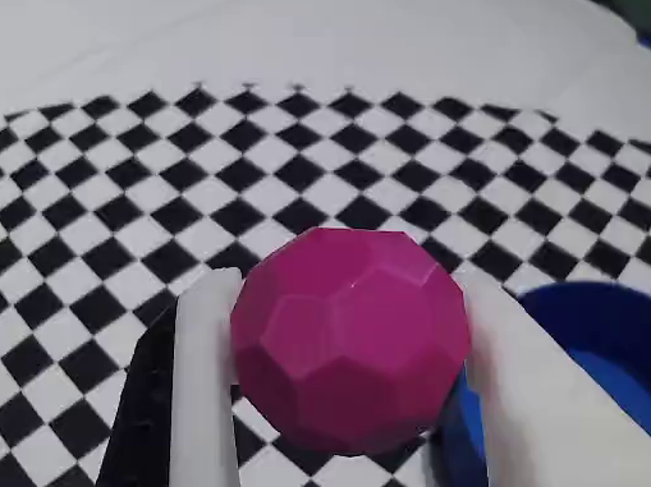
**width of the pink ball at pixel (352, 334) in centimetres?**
3.5

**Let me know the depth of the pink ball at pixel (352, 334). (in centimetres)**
9.1

